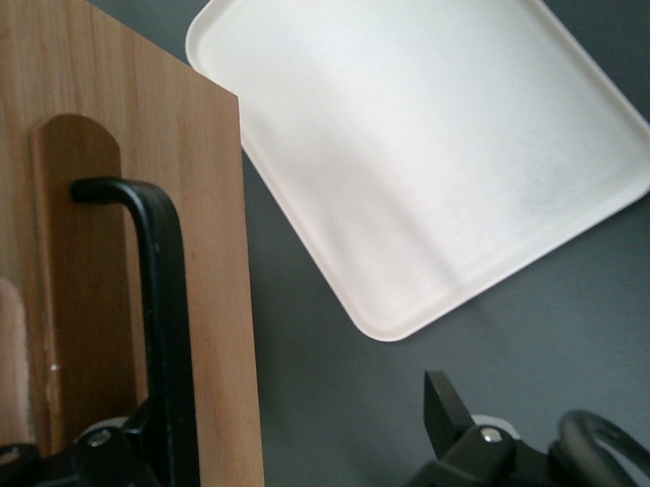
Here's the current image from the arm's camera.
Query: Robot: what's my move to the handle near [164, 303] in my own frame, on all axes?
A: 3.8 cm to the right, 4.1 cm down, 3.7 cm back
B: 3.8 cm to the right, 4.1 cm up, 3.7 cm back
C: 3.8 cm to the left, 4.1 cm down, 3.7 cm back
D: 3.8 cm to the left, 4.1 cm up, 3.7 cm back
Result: D
